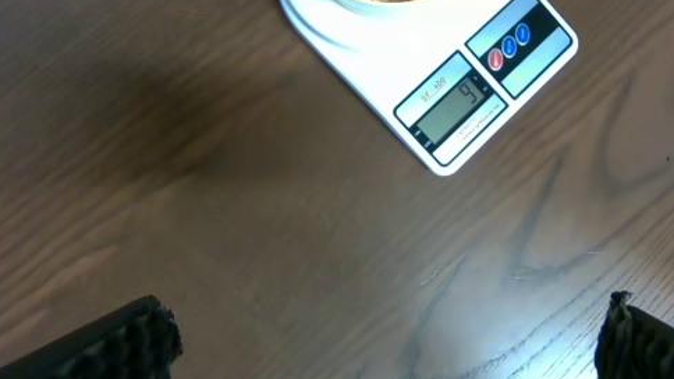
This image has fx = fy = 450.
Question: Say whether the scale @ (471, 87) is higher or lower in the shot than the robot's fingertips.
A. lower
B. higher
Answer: B

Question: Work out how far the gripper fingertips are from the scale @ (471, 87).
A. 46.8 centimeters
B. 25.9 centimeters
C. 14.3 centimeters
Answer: B

